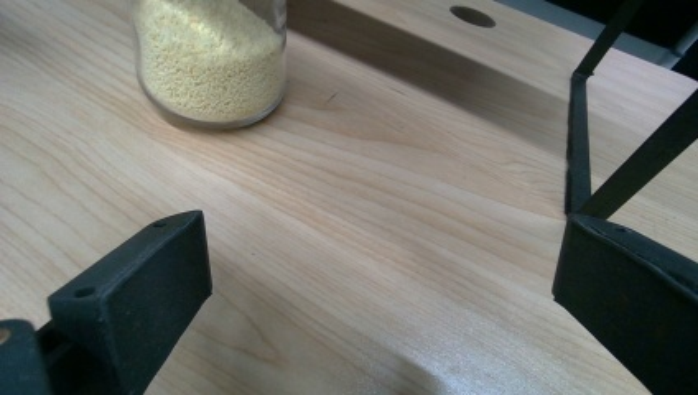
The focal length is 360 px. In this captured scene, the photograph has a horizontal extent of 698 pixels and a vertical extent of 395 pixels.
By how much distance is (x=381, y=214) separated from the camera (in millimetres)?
98

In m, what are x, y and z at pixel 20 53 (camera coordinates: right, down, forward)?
(-0.103, -0.045, 0.112)

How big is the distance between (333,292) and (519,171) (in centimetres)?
8.3

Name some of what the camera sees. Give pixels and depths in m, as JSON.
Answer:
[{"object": "grain jar", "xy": [213, 61], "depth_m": 0.089}]

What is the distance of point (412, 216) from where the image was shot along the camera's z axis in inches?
3.95

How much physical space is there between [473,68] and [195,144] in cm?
13.5

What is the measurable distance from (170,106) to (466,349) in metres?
0.097

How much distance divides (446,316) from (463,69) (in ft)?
0.419

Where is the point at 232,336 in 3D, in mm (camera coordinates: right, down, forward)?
(-23, 28, 70)

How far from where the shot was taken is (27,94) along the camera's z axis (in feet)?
0.331

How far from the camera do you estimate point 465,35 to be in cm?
20.0

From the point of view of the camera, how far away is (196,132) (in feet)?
0.342

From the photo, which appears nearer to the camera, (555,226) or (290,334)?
(290,334)

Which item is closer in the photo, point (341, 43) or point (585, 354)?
point (585, 354)

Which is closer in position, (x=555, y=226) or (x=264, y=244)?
(x=264, y=244)

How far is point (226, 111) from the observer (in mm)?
99

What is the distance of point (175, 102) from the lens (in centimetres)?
9.6

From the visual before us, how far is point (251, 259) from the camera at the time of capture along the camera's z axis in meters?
0.082
